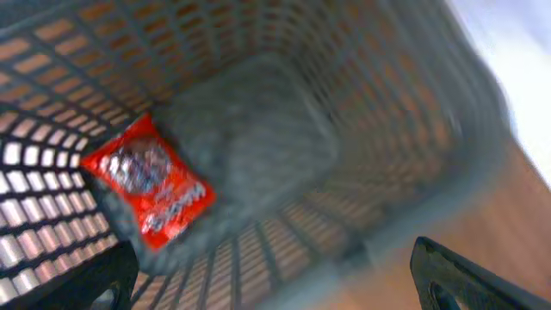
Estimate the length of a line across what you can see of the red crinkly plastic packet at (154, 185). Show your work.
Real size ≈ 16.0 cm
Edge pixels: (115, 138), (187, 226)
Size in the image = √((187 - 115)² + (226 - 138)²) = 114 px
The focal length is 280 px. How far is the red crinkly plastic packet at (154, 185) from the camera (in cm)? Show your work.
Depth = focal length × real size / size in the image = 280 × 16.0 / 114 = 39.3 cm
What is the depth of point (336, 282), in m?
0.195
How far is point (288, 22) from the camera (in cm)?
37.6
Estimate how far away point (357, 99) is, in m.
0.346
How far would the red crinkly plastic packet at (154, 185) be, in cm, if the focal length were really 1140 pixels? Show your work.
Depth = focal length × real size / size in the image = 1140 × 16.0 / 114 = 160.0 cm
